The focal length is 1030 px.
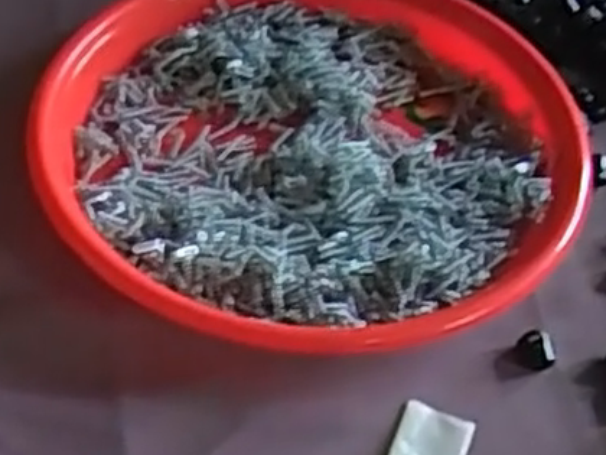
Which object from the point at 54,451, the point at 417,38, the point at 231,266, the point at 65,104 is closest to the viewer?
the point at 54,451

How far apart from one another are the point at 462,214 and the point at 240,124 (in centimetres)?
11.3

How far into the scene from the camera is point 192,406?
1.249 ft

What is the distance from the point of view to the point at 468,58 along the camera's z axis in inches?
20.05

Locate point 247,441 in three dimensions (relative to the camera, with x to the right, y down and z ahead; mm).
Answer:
(-20, 78, 374)

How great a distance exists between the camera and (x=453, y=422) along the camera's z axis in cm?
39.1

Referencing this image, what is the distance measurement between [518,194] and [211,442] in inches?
6.69

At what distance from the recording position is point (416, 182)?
45.4cm

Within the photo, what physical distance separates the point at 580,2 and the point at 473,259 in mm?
198

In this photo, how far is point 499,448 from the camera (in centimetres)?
38.8

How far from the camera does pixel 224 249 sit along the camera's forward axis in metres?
0.421

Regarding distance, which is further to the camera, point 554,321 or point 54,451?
point 554,321

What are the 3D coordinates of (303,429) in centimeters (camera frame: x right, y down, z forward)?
(0.0, 7.5, 38.1)

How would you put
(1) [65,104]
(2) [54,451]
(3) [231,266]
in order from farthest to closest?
(1) [65,104] > (3) [231,266] > (2) [54,451]

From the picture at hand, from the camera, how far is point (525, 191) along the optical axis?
445 millimetres

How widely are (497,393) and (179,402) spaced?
123mm

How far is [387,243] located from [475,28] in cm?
14.5

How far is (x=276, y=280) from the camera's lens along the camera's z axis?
1.348 feet

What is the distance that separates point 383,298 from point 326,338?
0.035 meters

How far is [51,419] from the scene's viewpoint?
377mm

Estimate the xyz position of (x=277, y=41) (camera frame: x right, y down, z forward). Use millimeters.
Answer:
(-13, -91, 509)

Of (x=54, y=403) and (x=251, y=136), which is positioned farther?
(x=251, y=136)
